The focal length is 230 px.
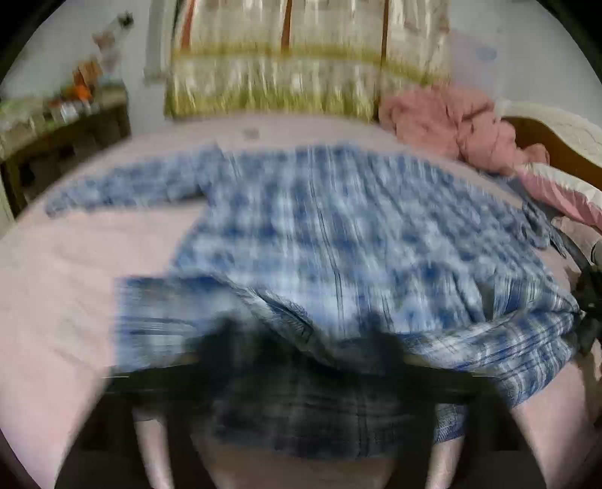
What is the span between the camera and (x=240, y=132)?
674 mm

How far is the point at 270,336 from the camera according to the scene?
0.151m

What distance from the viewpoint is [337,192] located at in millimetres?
345

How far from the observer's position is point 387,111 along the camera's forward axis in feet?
3.031

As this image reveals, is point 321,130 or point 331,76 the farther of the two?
point 331,76

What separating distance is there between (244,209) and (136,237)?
152 millimetres

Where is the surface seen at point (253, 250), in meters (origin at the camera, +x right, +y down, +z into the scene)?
(-0.045, -0.002, 0.219)

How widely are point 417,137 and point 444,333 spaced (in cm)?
93.8

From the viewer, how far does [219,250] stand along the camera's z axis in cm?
21.4

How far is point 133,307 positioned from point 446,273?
310 mm

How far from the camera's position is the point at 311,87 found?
967 millimetres

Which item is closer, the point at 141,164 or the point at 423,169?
the point at 141,164

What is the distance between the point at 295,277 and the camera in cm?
19.8

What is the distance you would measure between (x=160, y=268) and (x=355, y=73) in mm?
1181

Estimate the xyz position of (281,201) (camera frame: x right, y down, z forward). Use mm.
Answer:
(-25, -69, 304)

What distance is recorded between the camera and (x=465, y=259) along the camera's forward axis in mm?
246

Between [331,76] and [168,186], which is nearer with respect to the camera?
[168,186]

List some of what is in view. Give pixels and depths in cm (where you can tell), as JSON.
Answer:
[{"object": "pink bed sheet", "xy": [67, 271]}, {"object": "pink garment", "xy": [462, 127], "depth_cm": 68.4}, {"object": "cluttered wooden table", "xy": [56, 127]}, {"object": "curtain", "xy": [301, 67], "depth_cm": 89.5}]
